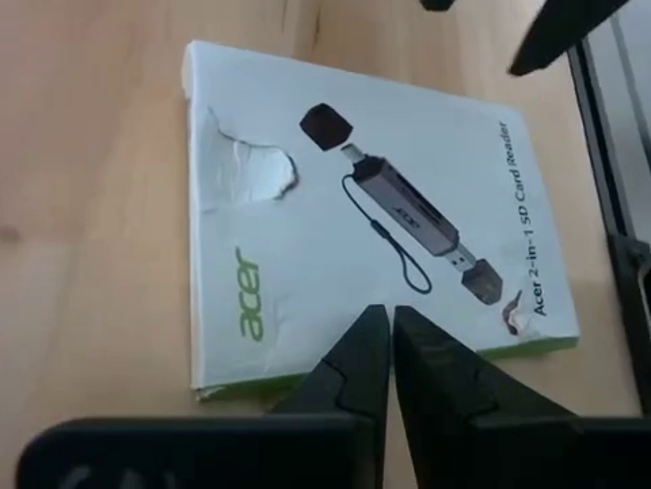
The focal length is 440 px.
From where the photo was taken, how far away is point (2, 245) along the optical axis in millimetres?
80

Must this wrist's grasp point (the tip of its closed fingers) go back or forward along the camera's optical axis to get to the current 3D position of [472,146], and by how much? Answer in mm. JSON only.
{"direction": "forward", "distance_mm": 22}

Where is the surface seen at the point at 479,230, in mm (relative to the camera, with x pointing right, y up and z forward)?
(43, 4, 120)

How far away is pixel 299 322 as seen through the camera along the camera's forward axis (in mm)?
91

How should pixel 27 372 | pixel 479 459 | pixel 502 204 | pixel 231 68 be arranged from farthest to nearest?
pixel 502 204 > pixel 231 68 > pixel 27 372 > pixel 479 459

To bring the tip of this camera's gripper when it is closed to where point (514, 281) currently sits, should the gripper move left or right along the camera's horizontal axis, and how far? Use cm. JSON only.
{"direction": "right", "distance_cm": 3.6}

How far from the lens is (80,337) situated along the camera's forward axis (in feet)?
0.266

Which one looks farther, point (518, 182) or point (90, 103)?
point (518, 182)

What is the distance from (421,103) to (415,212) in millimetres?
35

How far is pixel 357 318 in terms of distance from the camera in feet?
0.313

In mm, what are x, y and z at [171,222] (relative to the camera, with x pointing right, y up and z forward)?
(-32, 5, 94)

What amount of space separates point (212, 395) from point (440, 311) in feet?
0.182

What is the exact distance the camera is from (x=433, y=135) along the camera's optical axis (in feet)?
0.403

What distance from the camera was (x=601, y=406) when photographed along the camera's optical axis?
12.7 cm

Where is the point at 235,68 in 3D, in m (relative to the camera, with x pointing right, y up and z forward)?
(-0.021, 0.040, 0.102)

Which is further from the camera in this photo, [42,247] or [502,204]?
[502,204]

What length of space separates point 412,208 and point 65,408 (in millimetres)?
84

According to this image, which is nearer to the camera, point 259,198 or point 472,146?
point 259,198

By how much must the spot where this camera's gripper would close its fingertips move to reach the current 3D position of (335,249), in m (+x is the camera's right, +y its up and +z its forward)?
(-0.014, 0.019, -0.010)

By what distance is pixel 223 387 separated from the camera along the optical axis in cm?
8.4

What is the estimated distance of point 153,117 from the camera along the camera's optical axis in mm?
99

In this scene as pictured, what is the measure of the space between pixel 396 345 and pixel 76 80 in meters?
0.087

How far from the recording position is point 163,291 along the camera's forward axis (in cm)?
8.9

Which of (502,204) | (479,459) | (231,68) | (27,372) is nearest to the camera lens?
(479,459)

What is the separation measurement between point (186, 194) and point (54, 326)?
1.39 inches

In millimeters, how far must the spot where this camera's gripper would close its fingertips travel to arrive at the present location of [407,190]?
34
